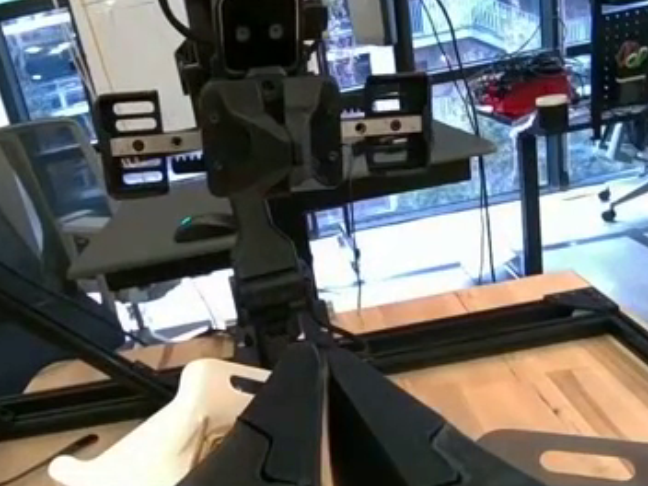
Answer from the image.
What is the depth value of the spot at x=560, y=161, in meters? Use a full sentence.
Looking through the camera, the spot at x=560, y=161 is about 3.732 m away.
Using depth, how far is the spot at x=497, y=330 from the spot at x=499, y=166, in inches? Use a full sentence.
A straight line from the spot at x=497, y=330 to the spot at x=499, y=166 would be 106.9 in long.
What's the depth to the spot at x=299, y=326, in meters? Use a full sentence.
The camera is separated from the spot at x=299, y=326 by 0.655 m.
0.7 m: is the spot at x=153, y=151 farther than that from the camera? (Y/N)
N
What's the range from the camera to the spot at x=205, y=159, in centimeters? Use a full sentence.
The estimated depth of the spot at x=205, y=159 from the camera is 32.4 cm.
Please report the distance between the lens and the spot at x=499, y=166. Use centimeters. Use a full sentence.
Along the camera's viewing axis, the spot at x=499, y=166 is 327.1 cm out.
